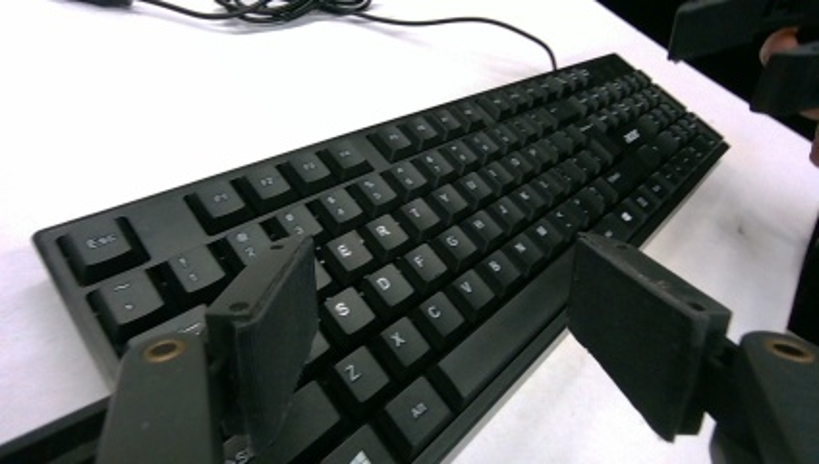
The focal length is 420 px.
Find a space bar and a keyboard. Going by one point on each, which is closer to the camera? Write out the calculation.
Space bar: pixel (470, 366), depth ≈ 14.6 cm
Keyboard: pixel (445, 200), depth ≈ 18.8 cm
Depths: 14.6 < 18.8
Answer: space bar
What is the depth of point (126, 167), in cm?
17.1
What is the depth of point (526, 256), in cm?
18.5
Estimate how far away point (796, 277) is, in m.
0.285
